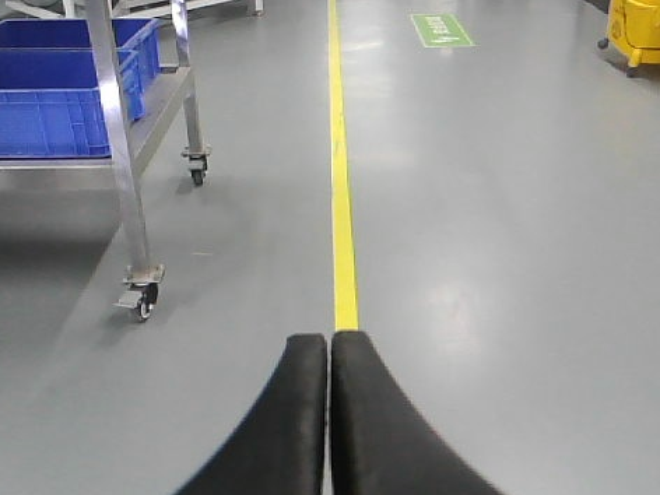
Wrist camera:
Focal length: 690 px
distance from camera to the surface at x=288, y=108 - 3.0 meters.
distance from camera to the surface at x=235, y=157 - 2.5 meters.
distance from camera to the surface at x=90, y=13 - 1.2 meters.
